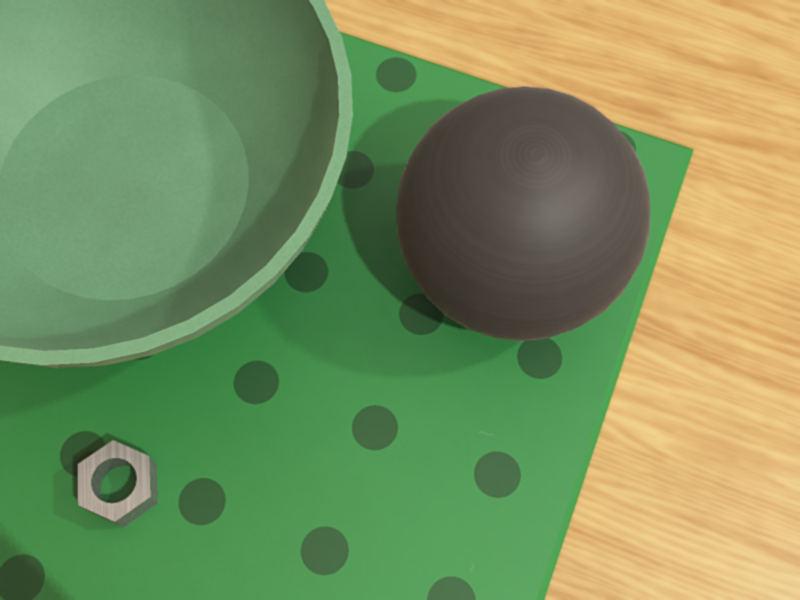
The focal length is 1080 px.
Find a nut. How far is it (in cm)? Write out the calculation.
Position in the image: (96, 475)
Opposite edges: (78, 466), (157, 501)
Span in pixels = √((157 − 78)² + (501 − 466)²) = 86 px
True span ≈ 1.9 cm
Depth = focal length × true span / span in pixels = 1080 × 1.9 / 86 = 23.9 cm
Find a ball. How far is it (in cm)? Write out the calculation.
Position in the image: (523, 213)
Opposite edges: (433, 302), (612, 123)
Span in pixels = √((612 − 433)² + (302 − 123)²) = 253 px
True span ≈ 5.4 cm
Depth = focal length × true span / span in pixels = 1080 × 5.4 / 253 = 23.1 cm
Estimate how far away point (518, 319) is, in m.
0.228
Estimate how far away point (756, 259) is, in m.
1.015
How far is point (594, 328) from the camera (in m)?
0.264
